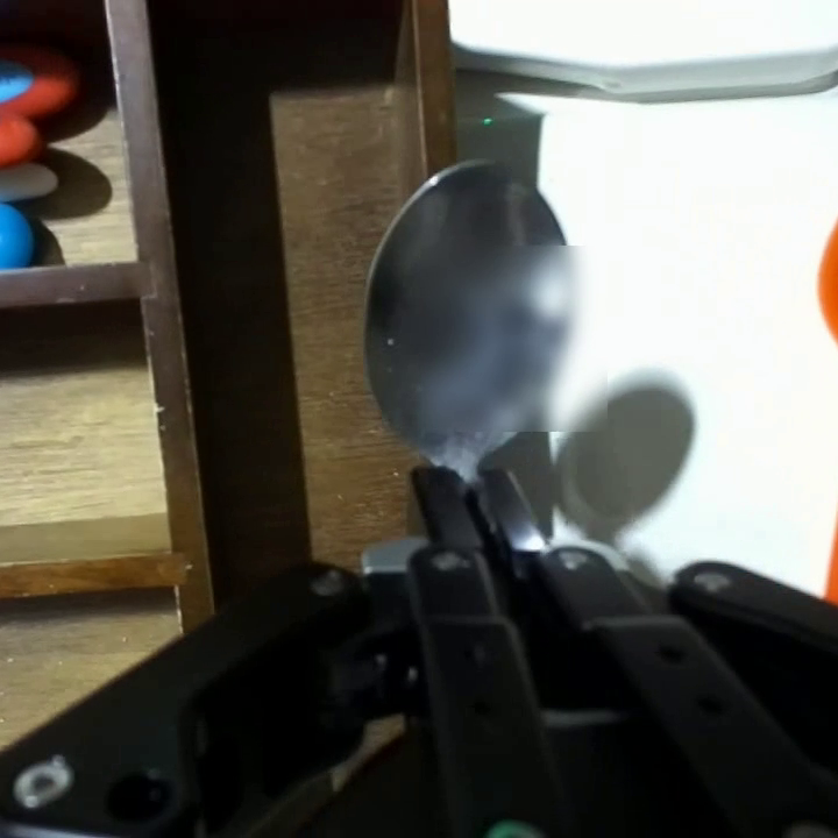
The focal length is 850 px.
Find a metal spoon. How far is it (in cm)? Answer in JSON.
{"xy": [470, 314], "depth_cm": 17.2}
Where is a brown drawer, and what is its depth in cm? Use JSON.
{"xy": [430, 93], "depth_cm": 19.9}
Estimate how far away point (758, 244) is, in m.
0.255
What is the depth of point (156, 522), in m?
0.243
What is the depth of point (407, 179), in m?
0.233
